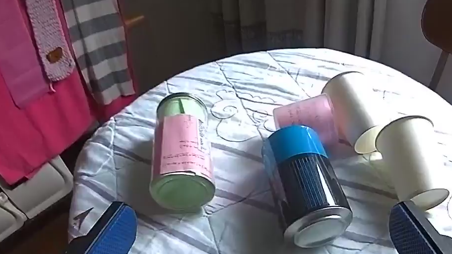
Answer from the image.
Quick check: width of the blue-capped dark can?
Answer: roughly 0.058 metres
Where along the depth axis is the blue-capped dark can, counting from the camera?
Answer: roughly 0.241 metres
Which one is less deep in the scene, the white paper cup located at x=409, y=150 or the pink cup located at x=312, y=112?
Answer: the white paper cup
